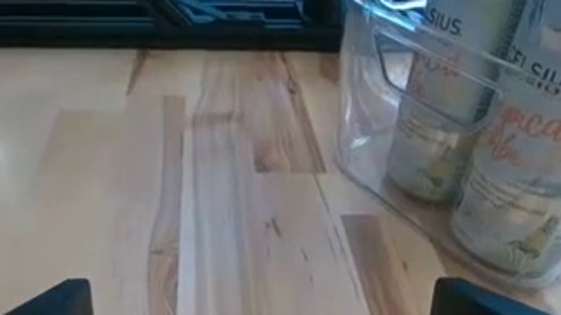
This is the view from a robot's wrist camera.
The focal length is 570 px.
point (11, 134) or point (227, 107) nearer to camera point (11, 134)
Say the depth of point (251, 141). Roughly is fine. 0.37 m
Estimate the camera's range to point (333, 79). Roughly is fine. 0.46 m
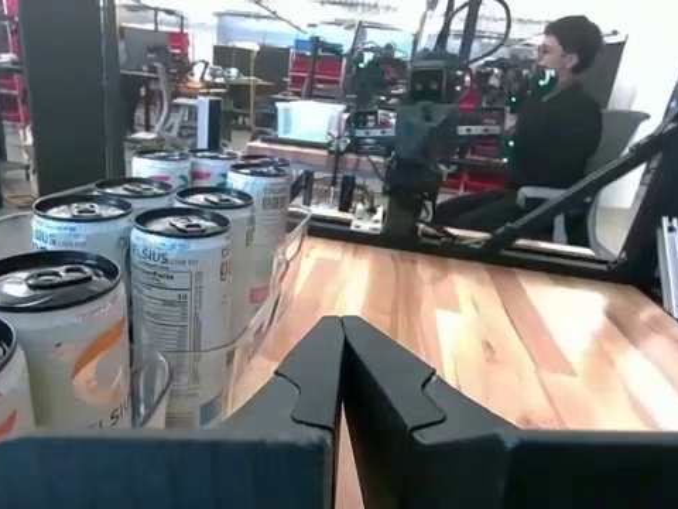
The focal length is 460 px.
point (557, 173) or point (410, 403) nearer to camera point (410, 403)
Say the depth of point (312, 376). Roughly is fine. 0.07 m
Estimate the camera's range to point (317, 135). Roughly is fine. 2.42 m
